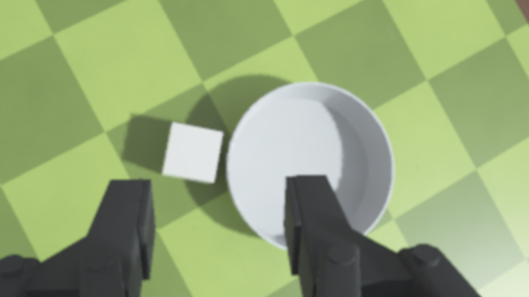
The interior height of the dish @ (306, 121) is 2 cm.
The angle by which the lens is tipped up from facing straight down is 13°.
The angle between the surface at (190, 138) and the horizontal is 0°.
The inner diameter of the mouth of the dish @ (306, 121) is 7 cm.
